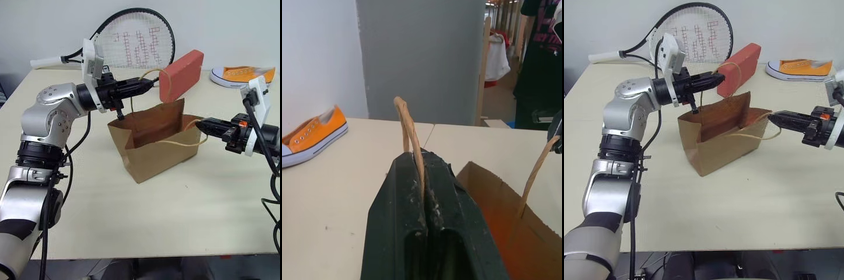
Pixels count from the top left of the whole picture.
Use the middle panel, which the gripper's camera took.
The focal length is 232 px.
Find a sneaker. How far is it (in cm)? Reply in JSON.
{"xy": [307, 143], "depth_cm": 52.7}
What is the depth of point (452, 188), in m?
0.066
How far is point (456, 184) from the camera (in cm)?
7.0
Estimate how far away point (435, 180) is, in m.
0.068
